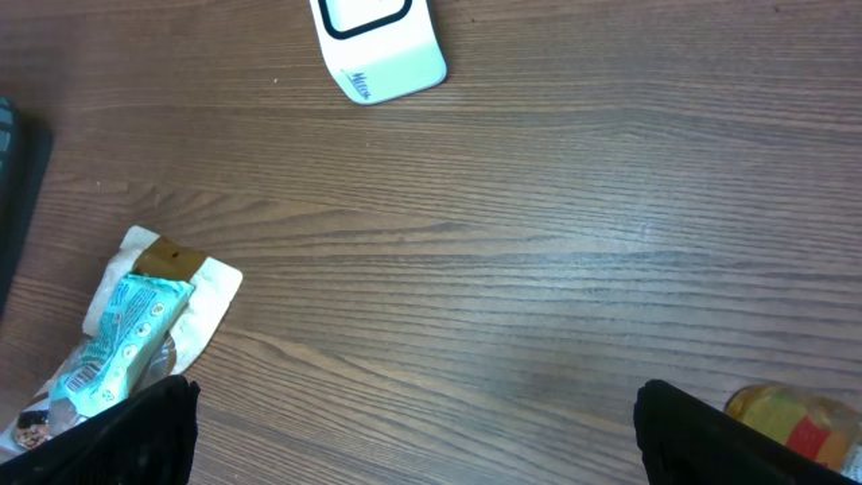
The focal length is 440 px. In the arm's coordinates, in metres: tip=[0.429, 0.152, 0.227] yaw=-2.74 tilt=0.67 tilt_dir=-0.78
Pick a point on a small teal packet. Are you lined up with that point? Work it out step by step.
Small teal packet: at (100, 376)
Where the gripper would land if lowered straight down: (520, 345)
Error right in the picture ~ -0.338 m
Error up in the picture ~ -0.031 m
Picture right, in the arm's axes = (cos(yaw), sin(yaw)) = (cos(-2.74), sin(-2.74)) = (-0.920, -0.391)
Picture up, in the arm's axes = (-sin(yaw), cos(yaw)) = (0.391, -0.920)
Move = error right * picture right + error up * picture up = -0.338 * (-0.920, -0.391) + (-0.031) * (0.391, -0.920) = (0.299, 0.161) m
Target = tip + move = (0.429, 0.152) + (0.299, 0.161) = (0.728, 0.313) m
Distance to move = sqrt(0.299**2 + 0.161**2) = 0.340 m
Lined up (within 0.02 m)? 0.340 >= 0.02, so no
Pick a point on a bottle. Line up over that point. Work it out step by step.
Bottle: at (798, 408)
Where the gripper would land if lowered straight down: (520, 345)
Error right in the picture ~ 0.154 m
Error up in the picture ~ -0.031 m
Picture right, in the arm's axes = (cos(yaw), sin(yaw)) = (cos(-2.74), sin(-2.74)) = (-0.920, -0.391)
Picture up, in the arm's axes = (-sin(yaw), cos(yaw)) = (0.391, -0.920)
Move = error right * picture right + error up * picture up = 0.154 * (-0.920, -0.391) + (-0.031) * (0.391, -0.920) = (-0.154, -0.032) m
Target = tip + move = (0.429, 0.152) + (-0.154, -0.032) = (0.275, 0.120) m
Distance to move = sqrt((-0.154)**2 + (-0.032)**2) = 0.157 m
Already lined up (within 0.02 m)? 0.157 >= 0.02, so no
